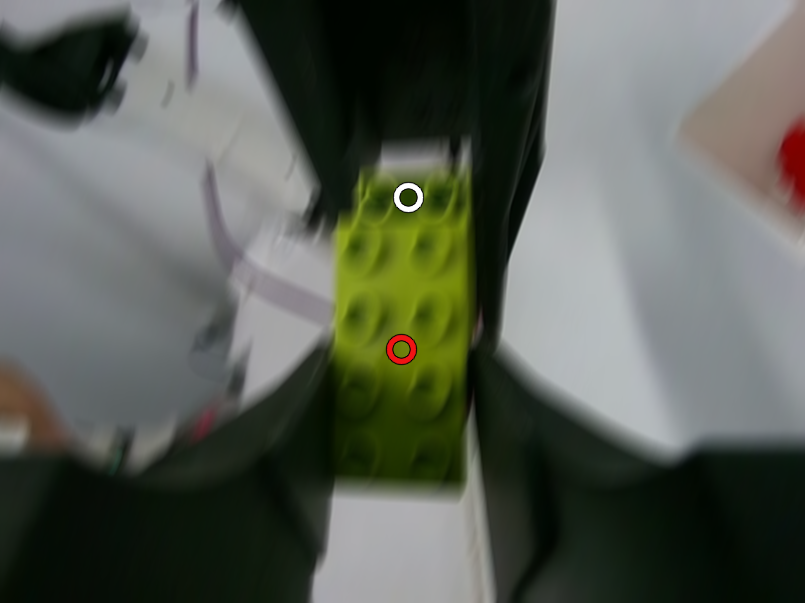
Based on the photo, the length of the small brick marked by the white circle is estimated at eight centimetres.
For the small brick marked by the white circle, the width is three centimetres.
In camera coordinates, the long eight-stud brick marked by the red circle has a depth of thirteen centimetres.
